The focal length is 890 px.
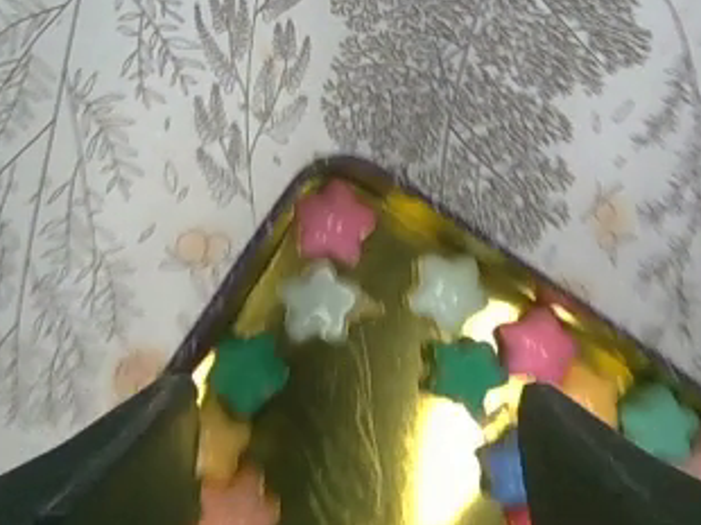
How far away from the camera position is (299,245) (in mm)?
257

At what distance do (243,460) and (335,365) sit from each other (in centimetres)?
3.8

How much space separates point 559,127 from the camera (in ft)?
0.928

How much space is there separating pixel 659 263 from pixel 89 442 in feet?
0.721

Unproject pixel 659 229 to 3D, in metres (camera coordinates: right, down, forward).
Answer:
(0.100, -0.010, 0.285)

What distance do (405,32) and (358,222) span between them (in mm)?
65

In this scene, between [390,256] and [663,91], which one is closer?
[390,256]

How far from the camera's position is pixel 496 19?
0.925 ft

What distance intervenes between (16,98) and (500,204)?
0.151 m

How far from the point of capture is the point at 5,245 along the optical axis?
0.267 meters

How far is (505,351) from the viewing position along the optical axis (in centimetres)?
26.2

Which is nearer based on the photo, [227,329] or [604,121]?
[227,329]

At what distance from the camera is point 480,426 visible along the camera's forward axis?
0.865ft

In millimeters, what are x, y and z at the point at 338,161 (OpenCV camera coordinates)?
(-4, -31, 275)

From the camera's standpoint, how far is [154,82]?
0.272 m

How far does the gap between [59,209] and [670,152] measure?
0.632 ft

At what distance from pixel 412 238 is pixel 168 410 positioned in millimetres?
146

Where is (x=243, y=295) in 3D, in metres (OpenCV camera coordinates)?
(-0.031, 0.010, 0.258)

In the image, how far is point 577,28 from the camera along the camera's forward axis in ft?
0.932

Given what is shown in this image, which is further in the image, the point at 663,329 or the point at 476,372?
the point at 663,329

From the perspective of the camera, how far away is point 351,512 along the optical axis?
0.858 feet
